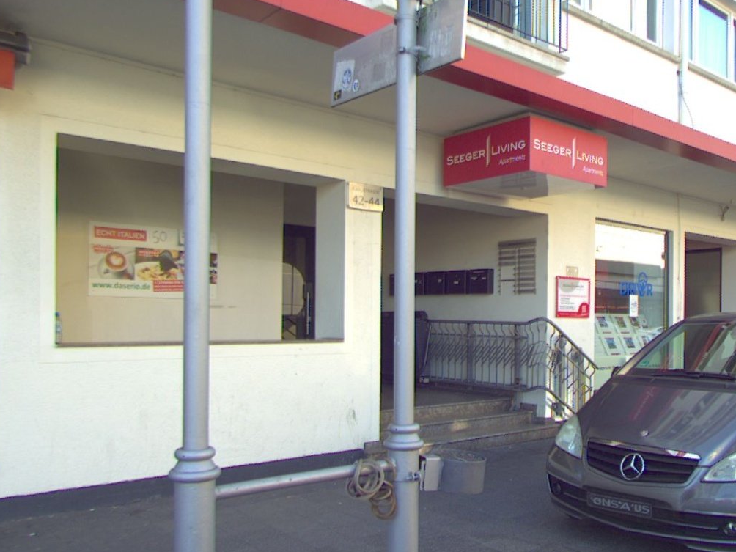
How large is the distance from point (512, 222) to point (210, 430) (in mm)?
4930

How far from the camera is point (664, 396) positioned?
468cm

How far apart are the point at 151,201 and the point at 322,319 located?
230 cm

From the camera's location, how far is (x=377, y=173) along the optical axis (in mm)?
7329

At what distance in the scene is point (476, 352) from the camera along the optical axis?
9.70 m

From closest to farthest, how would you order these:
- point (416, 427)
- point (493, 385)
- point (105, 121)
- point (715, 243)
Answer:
point (105, 121)
point (416, 427)
point (493, 385)
point (715, 243)

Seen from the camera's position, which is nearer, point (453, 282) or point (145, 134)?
point (145, 134)

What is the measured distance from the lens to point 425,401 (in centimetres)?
826

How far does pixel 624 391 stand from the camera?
507cm

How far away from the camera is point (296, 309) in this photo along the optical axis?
30.0 ft

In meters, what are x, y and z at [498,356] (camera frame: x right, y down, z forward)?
(1.72, 1.01, 9.35)

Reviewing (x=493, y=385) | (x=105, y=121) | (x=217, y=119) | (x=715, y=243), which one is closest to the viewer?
(x=217, y=119)

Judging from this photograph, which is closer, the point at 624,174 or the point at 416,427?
the point at 416,427

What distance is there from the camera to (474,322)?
990 centimetres

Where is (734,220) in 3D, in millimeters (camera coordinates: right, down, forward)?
(6216, -915, 11852)

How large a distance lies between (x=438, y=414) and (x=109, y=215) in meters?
4.06

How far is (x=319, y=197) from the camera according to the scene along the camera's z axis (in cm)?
742

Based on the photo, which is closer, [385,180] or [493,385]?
[385,180]

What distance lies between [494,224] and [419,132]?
702 centimetres

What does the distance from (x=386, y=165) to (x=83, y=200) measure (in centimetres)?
306

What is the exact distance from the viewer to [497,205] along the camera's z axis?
8.65 m

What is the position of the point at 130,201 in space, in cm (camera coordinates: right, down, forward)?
(-246, -73, 797)

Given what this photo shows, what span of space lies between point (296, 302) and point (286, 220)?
2.07 m
